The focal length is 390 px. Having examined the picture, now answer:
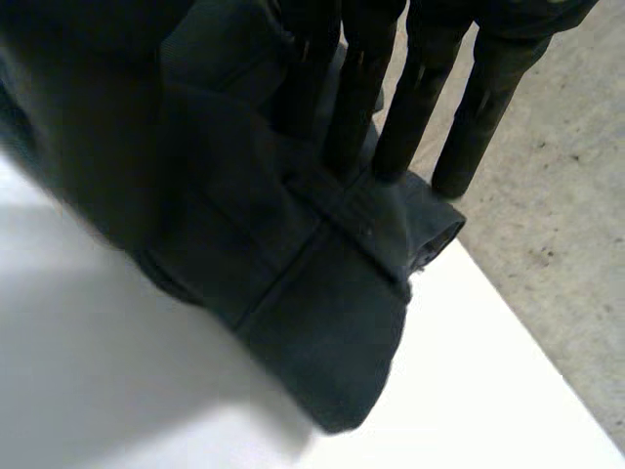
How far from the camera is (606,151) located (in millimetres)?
436

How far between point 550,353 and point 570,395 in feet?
0.160

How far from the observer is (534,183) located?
0.477 metres

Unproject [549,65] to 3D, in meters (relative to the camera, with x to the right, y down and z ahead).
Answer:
(0.297, -0.204, 0.471)

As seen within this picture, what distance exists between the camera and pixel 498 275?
19.53 inches

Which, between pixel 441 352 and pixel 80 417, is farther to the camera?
pixel 441 352

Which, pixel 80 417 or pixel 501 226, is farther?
pixel 501 226

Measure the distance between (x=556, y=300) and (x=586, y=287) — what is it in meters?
0.035

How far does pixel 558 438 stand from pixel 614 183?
29.0cm

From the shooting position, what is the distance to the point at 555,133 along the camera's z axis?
1.527ft

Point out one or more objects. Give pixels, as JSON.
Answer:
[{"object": "dark cloth", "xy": [312, 294]}]

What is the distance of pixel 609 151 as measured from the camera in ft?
1.426

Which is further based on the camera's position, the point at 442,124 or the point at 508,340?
the point at 442,124

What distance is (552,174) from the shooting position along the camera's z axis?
466 millimetres

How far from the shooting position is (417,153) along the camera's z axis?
0.565 m

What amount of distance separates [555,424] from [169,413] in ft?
1.138

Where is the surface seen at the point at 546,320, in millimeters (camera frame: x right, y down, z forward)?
(289, 109, 465)

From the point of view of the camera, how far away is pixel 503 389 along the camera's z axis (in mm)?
289
